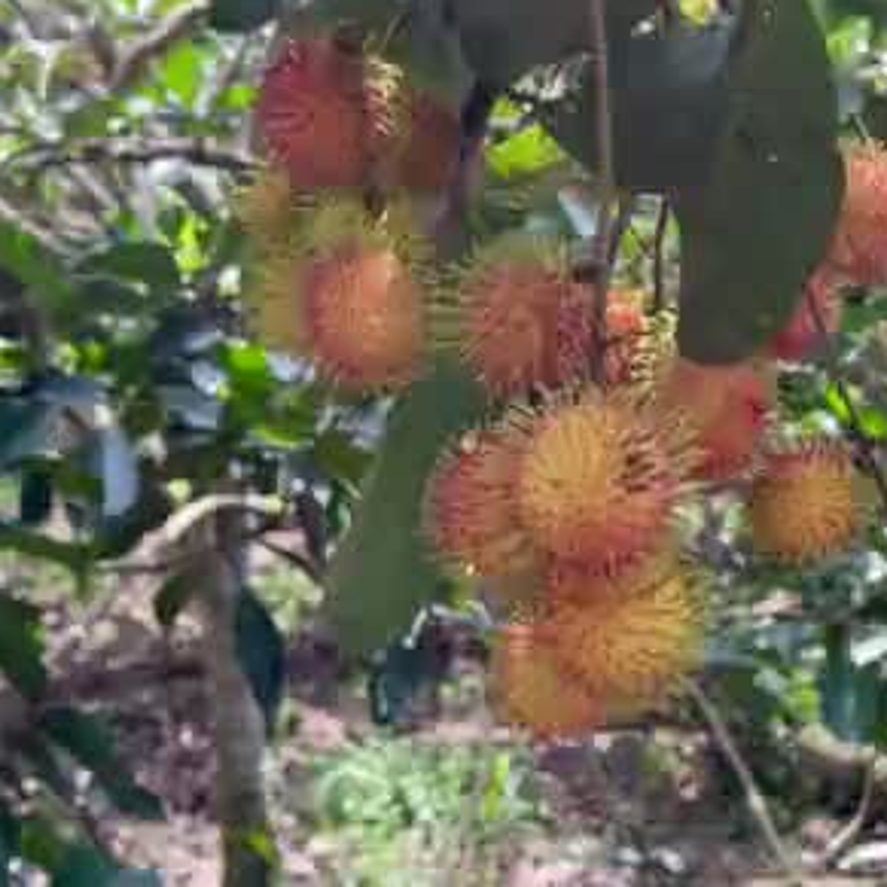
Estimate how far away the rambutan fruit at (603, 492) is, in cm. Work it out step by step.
Edges: (596, 386), (596, 575)
Real span: about 6.4 cm
Span in the image = 575 - 386 = 189 px
Focal length: about 1790 px
Depth = focal length * real span / span in the image = 1790 * 6.4 / 189 = 60.6 cm
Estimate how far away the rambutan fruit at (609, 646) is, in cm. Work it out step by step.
Edges: (555, 662), (705, 603)
Real span: about 5.7 cm
Span in the image = sqrt((705 - 555)^2 + (662 - 603)^2) = 161 px
Depth = focal length * real span / span in the image = 1790 * 5.7 / 161 = 63.4 cm
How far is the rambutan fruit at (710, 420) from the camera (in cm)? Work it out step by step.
Edges: (717, 365), (717, 483)
Real span: about 4.5 cm
Span in the image = 483 - 365 = 118 px
Depth = focal length * real span / span in the image = 1790 * 4.5 / 118 = 68.3 cm
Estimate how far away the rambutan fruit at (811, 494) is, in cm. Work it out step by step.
Edges: (745, 501), (876, 501)
Real span: about 5.3 cm
Span in the image = 876 - 745 = 131 px
Depth = focal length * real span / span in the image = 1790 * 5.3 / 131 = 72.4 cm
